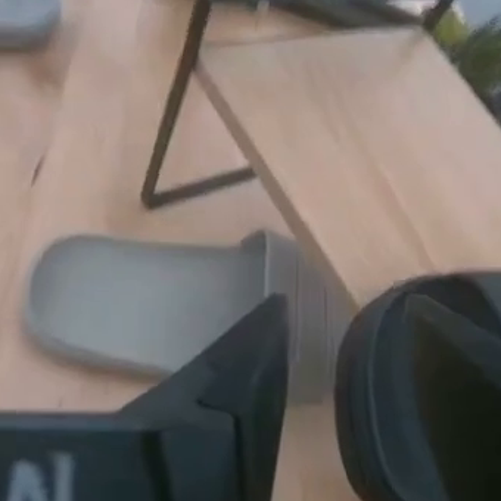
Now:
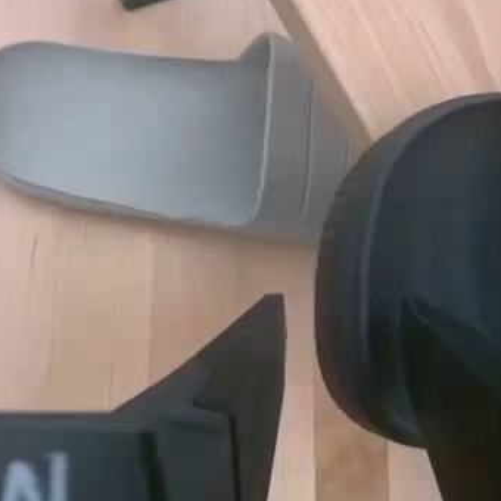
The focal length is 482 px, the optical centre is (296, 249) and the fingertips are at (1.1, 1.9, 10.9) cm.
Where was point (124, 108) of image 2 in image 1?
[148, 285]
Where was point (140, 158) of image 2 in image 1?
[158, 324]
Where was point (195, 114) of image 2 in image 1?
[203, 289]
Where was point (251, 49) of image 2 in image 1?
[248, 240]
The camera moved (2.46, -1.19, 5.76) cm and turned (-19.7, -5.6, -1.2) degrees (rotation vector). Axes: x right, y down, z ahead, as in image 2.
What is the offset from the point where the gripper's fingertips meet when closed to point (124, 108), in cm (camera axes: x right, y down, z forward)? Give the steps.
In image 1: (148, 285)
Lens distortion: small
Without the rotation = (148, 285) rotated by (19.7, 5.6, 1.2) degrees = (195, 114)
Shift in x = 195 - 124 = 71 px
Pixels from centre = 195 - 296 = -101 px
Depth = (focal length * move right - pixels from centre * move ahead) / shift = (482 * 2.46 - (-101) * 5.76) / 71 = (1185.72 - (-581.76)) / 71 = 1767.48 / 71 = 24.9 cm
Right of the camera = (x - centre x) * depth / focal length = (124 - 296) * 24.9 / 482 = -8.9 cm
Down from the camera = (y - centre y) * depth / focal length = (108 - 249) * 24.9 / 482 = -7.3 cm
From the fingertips = (right, down, depth) - fingertips = (-8.9, -7.3, 24.9) - (1.1, 1.9, 10.9) = (-10.0, -9.2, 14.0) cm
Between the fingers? no
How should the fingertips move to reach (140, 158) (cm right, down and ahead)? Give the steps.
In image 1: (158, 324)
Lens distortion: small
Without the rotation = (158, 324) rotated by (19.7, 5.6, 1.2) degrees = (208, 154)
Shift in x = 208 - 140 = 68 px
Pixels from centre = 208 - 296 = -88 px
Depth = (focal length * move right - pixels from centre * move ahead) / shift = (482 * 2.46 - (-88) * 5.76) / 68 = (1185.72 - (-506.88)) / 68 = 1692.6 / 68 = 24.9 cm
Right of the camera = (x - centre x) * depth / focal length = (140 - 296) * 24.9 / 482 = -8.1 cm
Down from the camera = (y - centre y) * depth / focal length = (158 - 249) * 24.9 / 482 = -4.7 cm
From the fingertips = (right, down, depth) - fingertips = (-8.1, -4.7, 24.9) - (1.1, 1.9, 10.9) = (-9.2, -6.6, 14.0) cm
Between the fingers? no
